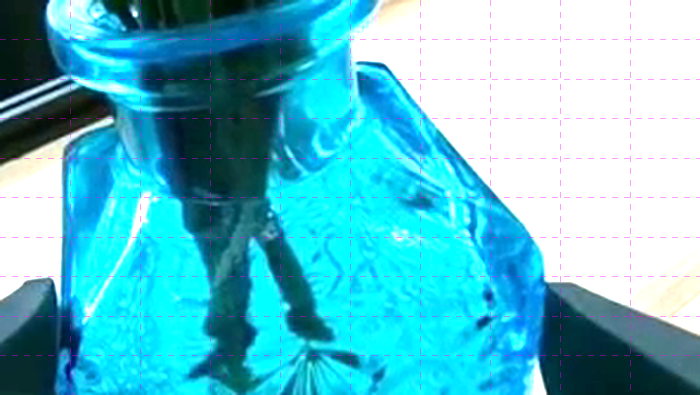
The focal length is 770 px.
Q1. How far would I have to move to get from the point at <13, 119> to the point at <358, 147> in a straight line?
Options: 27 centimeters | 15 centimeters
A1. 27 centimeters

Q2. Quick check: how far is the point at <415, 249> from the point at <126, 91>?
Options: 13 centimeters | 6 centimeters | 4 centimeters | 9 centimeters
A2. 4 centimeters

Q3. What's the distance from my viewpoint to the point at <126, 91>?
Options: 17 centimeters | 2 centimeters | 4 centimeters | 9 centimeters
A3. 9 centimeters

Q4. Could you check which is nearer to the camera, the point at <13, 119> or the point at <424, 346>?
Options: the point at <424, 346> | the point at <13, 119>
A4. the point at <424, 346>

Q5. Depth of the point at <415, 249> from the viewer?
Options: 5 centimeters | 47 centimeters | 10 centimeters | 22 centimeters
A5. 10 centimeters

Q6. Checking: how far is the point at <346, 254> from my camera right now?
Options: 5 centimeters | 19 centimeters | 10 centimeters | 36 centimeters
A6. 10 centimeters

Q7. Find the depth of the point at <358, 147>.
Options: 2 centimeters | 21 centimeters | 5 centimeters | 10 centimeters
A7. 10 centimeters

